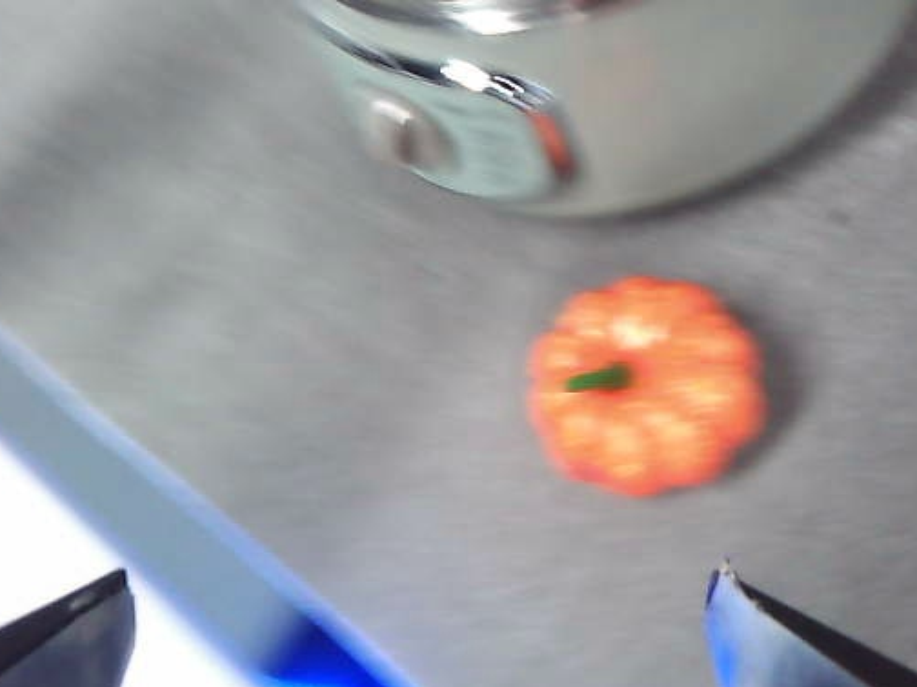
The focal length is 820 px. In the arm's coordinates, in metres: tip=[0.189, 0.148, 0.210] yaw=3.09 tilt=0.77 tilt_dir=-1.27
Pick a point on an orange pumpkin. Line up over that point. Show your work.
Orange pumpkin: pixel (646, 398)
Where the gripper would land: (580, 671)
Gap right in the image ≈ 0.033 m
Gap up in the image ≈ 0.090 m
Image right, in the arm's axes = (cos(yaw), sin(yaw)) = (cos(3.09), sin(3.09)) = (-0.999, 0.052)
Image up, in the arm's axes = (-sin(yaw), cos(yaw)) = (-0.052, -0.999)
Move = gap right × image right + gap up × image up = 0.033 × (-0.999, 0.052) + 0.090 × (-0.052, -0.999) = (-0.038, -0.088) m
New position = tip + move = (0.189, 0.148) + (-0.038, -0.088) = (0.151, 0.060) m
Distance to move = √((-0.038)² + (-0.088)²) = 0.096 m
Lined up before moving (within 0.02 m)? 0.096 ≥ 0.02, so no
